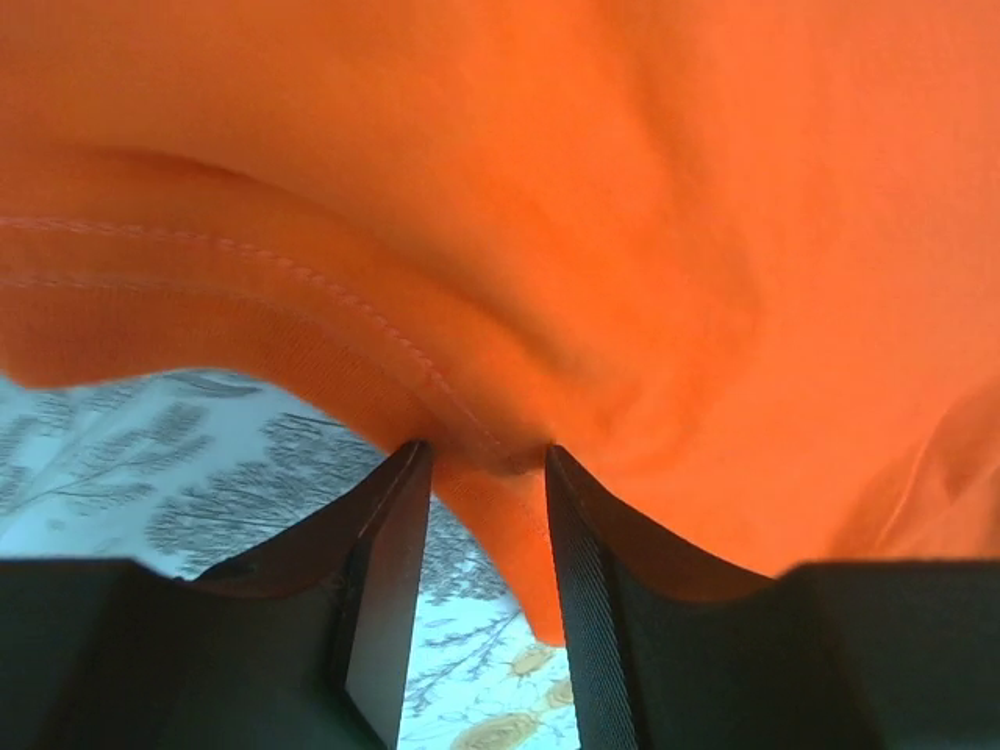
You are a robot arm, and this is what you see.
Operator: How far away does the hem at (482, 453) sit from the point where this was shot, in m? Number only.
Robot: 0.152
